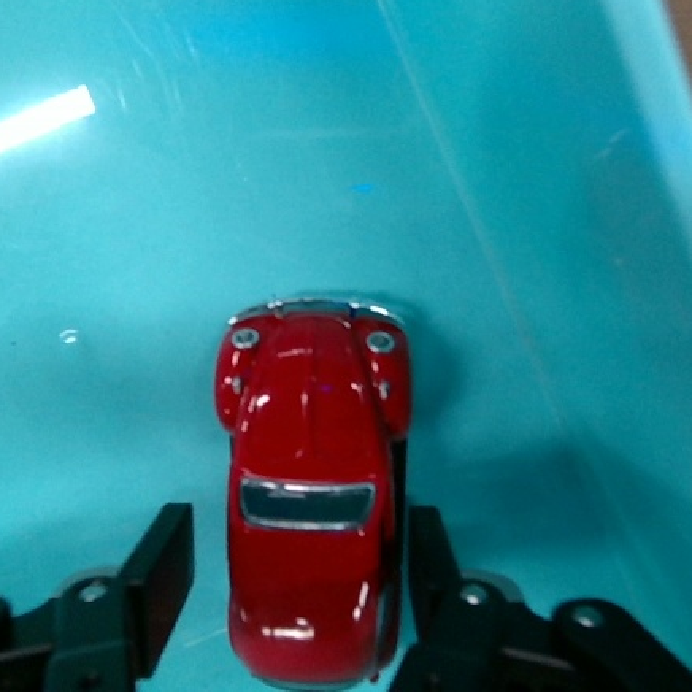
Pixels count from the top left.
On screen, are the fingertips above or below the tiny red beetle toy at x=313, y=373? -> below
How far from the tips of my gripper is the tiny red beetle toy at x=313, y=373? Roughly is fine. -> 5 cm
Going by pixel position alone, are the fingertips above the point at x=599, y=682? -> yes
